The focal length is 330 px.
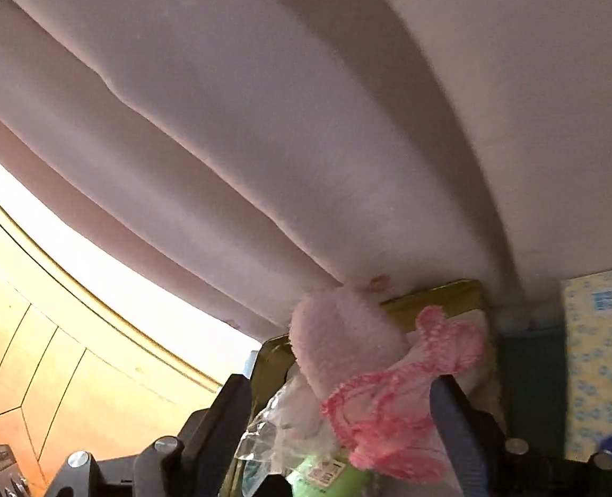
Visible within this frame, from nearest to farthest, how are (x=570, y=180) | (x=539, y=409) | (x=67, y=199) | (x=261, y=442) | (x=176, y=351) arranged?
(x=570, y=180) → (x=539, y=409) → (x=67, y=199) → (x=261, y=442) → (x=176, y=351)

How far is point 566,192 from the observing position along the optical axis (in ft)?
0.314

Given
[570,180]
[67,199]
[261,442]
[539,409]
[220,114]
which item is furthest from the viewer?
[261,442]

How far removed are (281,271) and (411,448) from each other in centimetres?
14.2

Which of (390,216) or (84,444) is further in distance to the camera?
(84,444)

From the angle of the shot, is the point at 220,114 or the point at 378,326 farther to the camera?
the point at 378,326

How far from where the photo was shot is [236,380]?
0.330 ft

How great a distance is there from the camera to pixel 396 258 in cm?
17.1

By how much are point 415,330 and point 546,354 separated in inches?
3.89

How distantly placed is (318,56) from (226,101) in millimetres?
39

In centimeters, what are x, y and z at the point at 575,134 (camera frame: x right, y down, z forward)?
(8.9, -4.4, 7.9)

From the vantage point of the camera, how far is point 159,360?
1.072 metres

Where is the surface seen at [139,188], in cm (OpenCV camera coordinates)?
(-10.3, -4.0, 18.3)

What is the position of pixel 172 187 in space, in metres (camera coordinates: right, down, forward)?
(-0.082, -0.039, 0.187)

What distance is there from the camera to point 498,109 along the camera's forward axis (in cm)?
8.8

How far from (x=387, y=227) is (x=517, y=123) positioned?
3.23 inches

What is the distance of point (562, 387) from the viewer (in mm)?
148

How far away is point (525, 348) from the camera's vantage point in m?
0.186

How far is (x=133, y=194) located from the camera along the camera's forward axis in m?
0.184

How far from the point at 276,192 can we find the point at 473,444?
12.2 centimetres

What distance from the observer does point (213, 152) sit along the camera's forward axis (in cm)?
13.4

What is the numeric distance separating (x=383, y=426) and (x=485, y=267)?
102 mm

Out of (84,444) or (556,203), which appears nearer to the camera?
(556,203)
